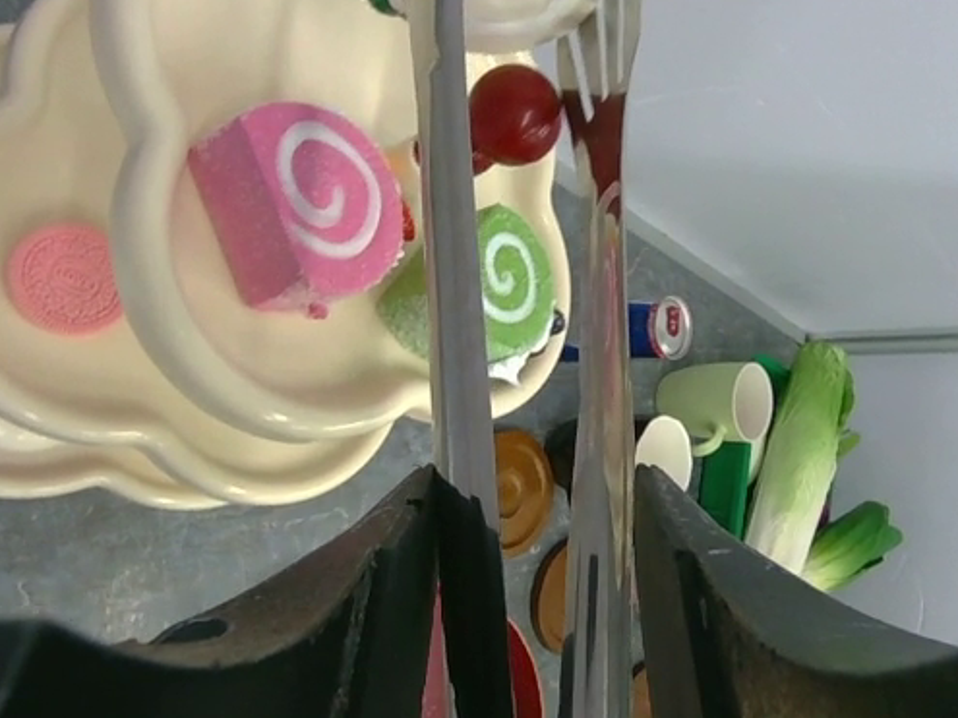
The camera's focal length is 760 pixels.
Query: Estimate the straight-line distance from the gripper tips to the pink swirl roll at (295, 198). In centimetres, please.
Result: Around 11.6 cm, I'd say.
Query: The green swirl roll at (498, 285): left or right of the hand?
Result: From what I can see, left.
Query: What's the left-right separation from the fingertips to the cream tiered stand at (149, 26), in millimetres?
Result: Roughly 107 mm left for the cream tiered stand at (149, 26).
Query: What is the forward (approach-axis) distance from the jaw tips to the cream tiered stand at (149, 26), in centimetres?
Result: Approximately 12.6 cm.
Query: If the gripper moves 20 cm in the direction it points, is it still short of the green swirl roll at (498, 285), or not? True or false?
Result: False
